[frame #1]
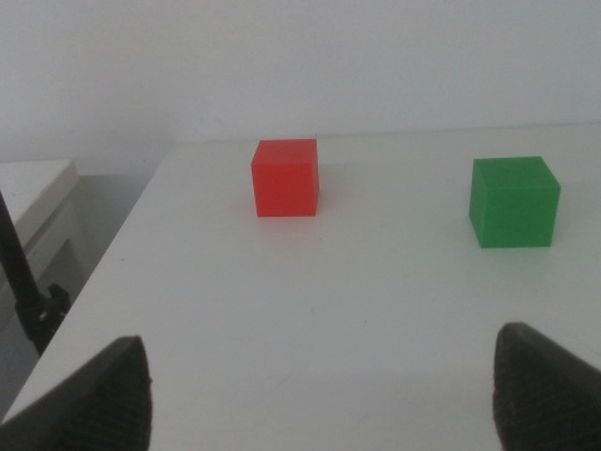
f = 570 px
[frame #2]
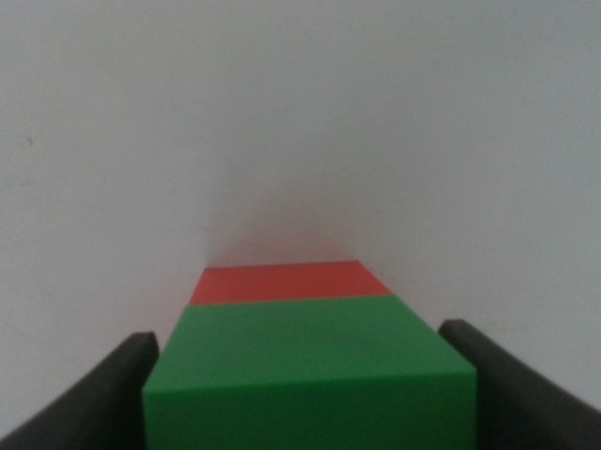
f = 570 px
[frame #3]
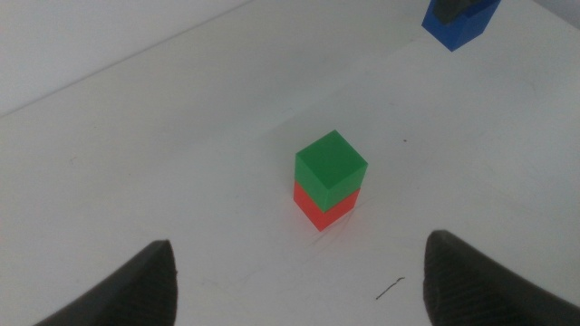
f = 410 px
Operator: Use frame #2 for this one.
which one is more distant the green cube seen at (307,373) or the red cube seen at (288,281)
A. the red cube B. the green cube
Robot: A
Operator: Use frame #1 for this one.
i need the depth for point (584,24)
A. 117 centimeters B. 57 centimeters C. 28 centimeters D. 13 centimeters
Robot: B
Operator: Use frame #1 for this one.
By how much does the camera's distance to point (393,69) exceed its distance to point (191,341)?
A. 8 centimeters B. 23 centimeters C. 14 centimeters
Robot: B
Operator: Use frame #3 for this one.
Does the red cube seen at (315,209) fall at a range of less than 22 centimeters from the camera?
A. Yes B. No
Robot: B
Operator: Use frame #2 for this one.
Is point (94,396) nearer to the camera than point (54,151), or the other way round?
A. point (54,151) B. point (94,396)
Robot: B
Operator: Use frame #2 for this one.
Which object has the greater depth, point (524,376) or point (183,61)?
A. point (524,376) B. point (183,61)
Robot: B
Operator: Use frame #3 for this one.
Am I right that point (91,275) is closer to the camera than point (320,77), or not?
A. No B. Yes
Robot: B
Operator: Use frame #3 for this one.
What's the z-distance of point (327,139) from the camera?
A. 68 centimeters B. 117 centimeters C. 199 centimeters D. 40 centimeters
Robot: D
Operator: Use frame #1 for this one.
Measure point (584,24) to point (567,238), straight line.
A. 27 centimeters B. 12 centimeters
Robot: A
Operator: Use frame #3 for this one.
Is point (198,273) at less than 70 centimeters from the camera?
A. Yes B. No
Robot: A
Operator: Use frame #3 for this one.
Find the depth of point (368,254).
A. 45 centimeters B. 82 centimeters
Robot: A
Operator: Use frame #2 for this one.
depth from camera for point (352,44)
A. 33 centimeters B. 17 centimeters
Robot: B
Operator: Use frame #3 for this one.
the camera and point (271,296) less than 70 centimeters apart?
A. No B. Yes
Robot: B
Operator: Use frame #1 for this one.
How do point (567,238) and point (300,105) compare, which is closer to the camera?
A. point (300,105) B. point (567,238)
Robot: B
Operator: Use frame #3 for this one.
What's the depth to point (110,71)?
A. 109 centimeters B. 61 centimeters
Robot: B
